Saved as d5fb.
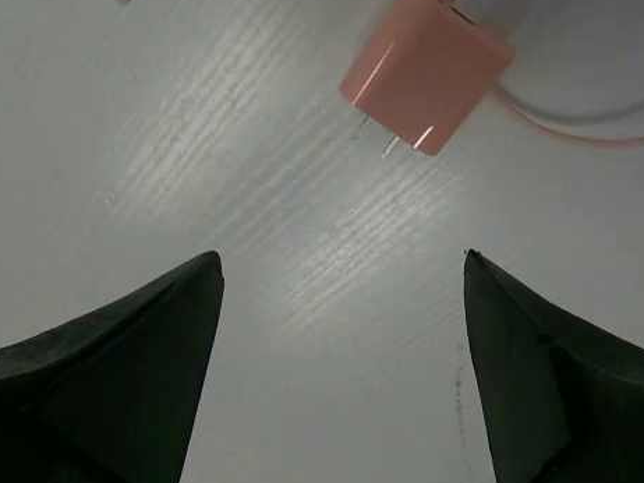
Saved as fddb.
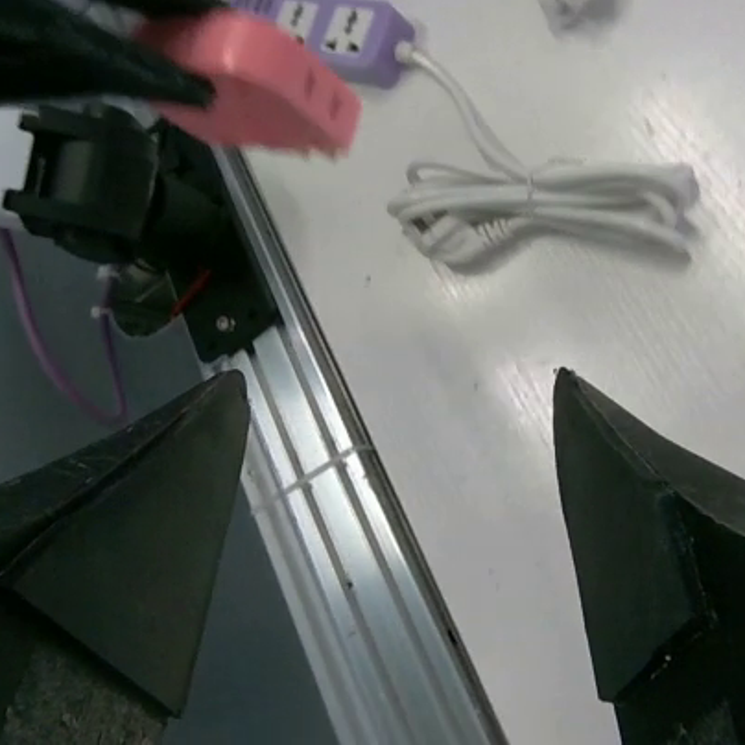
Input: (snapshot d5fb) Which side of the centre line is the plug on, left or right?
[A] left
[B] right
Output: [B] right
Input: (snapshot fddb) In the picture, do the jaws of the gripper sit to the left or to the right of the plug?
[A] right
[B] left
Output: [A] right
